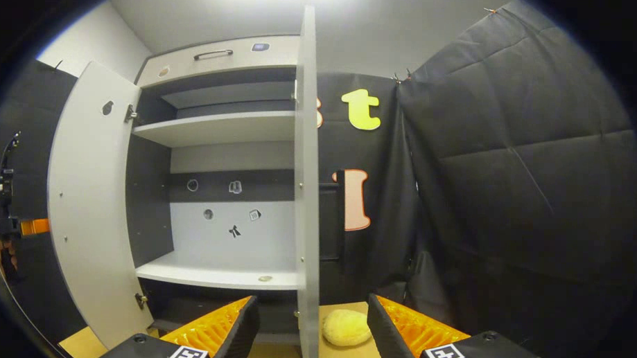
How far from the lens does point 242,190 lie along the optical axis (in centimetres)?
69.4

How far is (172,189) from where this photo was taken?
2.127 ft

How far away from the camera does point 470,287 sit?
566mm

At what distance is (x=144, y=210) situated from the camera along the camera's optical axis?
1.548ft

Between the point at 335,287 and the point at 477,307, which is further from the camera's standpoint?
the point at 335,287

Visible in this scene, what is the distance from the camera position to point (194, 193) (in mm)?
663

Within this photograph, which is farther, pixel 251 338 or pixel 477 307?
pixel 477 307

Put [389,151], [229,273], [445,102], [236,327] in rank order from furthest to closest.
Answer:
[389,151] → [445,102] → [229,273] → [236,327]

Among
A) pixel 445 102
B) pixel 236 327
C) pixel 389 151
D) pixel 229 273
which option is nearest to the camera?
pixel 236 327

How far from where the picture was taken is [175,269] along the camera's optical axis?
0.45 metres

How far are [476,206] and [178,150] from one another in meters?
1.03

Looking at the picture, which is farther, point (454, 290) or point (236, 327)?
point (454, 290)

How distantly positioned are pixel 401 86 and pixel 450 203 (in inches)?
30.11

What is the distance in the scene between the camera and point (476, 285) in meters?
0.54

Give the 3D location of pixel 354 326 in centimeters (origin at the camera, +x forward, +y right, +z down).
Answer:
(50.3, 11.0, 47.8)

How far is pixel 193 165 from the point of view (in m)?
0.67

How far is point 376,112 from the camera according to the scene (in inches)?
42.37

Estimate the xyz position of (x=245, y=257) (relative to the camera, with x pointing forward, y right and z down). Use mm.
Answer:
(665, -243, 290)

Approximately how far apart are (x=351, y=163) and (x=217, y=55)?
0.75 metres

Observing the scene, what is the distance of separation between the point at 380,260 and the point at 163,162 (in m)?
1.02

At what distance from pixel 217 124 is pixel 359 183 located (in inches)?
27.05

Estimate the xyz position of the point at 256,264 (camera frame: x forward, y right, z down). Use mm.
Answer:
(591, -183, 284)

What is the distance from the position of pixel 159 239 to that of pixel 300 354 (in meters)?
0.58
